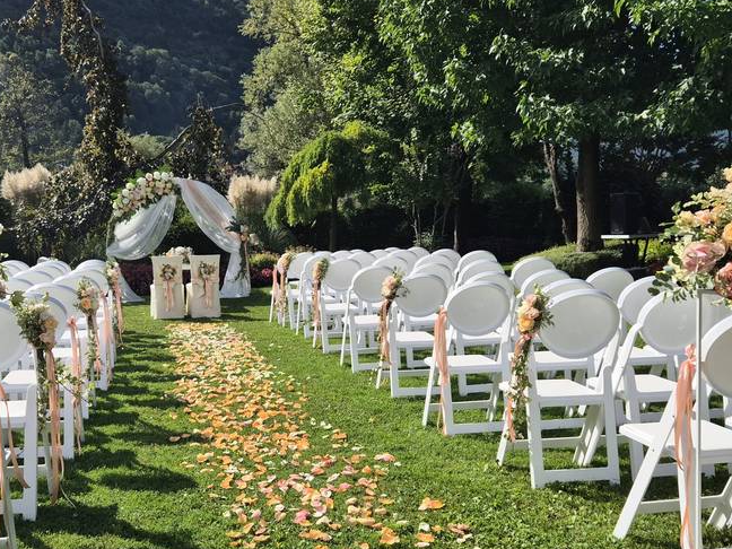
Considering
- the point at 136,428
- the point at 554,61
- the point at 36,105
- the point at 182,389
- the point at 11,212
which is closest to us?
the point at 136,428

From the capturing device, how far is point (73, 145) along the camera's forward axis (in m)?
48.4

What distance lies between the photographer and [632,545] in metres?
3.64

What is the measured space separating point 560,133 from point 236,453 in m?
7.92

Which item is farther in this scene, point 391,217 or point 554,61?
point 391,217

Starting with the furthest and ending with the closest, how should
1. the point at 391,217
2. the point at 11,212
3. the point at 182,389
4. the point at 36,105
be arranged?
the point at 36,105
the point at 391,217
the point at 11,212
the point at 182,389

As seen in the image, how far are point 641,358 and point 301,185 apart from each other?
53.0 ft

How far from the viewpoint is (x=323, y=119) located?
103 feet

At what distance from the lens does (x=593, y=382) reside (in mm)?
4904

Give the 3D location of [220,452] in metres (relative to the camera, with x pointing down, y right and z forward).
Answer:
(1.22, -0.99, 5.33)

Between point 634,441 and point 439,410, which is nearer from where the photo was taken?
point 634,441

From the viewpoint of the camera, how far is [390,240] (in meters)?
25.1

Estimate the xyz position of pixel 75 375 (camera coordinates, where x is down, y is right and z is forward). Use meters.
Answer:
(0.75, -2.16, 5.83)

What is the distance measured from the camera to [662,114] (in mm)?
10158

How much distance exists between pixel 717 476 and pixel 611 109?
770 centimetres

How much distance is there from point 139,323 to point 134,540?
30.6 ft

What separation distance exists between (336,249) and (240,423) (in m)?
17.4

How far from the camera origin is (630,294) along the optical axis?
5535 millimetres

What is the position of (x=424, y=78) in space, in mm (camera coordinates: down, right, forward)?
(-3899, 1163, 15518)

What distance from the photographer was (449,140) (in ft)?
65.9

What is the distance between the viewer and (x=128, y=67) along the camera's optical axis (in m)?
53.8

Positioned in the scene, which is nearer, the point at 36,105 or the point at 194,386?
the point at 194,386

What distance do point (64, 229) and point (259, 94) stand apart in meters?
23.0
